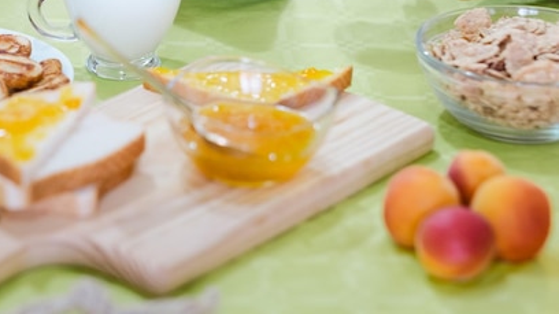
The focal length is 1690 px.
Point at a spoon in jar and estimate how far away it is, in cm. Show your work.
Location: (156, 85)
Endpoints: (74, 21), (244, 148)
Apparent size = sqrt((244 - 74)^2 + (148 - 21)^2) = 212 px
Physical size ≈ 12.4 cm
Depth = focal length * physical size / apparent size = 1690 * 12.4 / 212 = 98.8 cm
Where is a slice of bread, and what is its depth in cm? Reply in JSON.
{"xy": [55, 176], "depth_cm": 94.1}
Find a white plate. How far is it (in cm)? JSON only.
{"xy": [37, 56], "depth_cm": 115.6}
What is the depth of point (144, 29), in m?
1.15
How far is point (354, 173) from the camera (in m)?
0.99
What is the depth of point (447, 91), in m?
1.06
